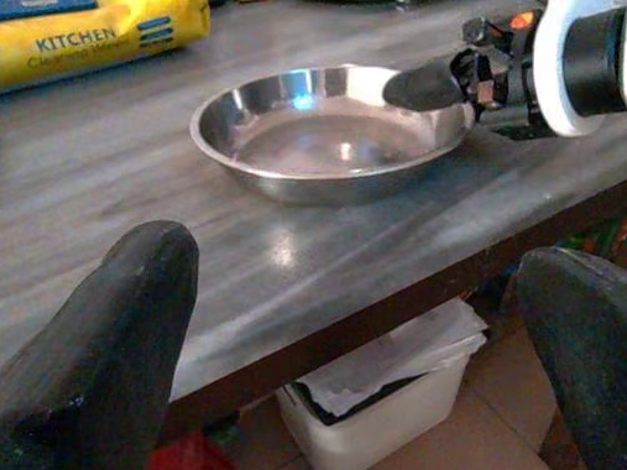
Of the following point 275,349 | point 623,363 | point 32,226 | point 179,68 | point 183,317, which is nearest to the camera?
point 623,363

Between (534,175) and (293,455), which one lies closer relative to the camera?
(534,175)

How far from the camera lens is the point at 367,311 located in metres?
0.206

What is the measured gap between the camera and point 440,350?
738mm

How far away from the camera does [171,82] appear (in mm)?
413

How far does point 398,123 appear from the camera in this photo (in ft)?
1.026

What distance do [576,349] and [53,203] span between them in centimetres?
26.1

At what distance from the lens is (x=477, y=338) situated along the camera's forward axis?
0.762 meters

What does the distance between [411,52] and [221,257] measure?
309 millimetres

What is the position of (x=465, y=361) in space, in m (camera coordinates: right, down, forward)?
(0.236, 0.197, 0.782)

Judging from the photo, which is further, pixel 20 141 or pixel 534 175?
pixel 20 141

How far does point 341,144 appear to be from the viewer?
0.299 metres

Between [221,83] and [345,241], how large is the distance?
23.5cm

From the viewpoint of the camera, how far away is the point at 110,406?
0.213ft

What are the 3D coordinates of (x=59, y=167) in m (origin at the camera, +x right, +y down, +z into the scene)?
(-0.151, -0.040, 0.301)

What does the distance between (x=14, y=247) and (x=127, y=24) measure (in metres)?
0.263

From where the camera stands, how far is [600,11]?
0.759ft

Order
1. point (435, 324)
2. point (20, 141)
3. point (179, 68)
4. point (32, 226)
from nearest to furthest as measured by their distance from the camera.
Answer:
point (32, 226), point (20, 141), point (179, 68), point (435, 324)

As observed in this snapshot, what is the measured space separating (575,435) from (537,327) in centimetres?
2.0

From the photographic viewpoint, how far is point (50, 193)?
276 millimetres

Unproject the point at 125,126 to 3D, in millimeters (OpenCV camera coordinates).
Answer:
(-129, -74, 346)

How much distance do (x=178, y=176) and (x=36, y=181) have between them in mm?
83
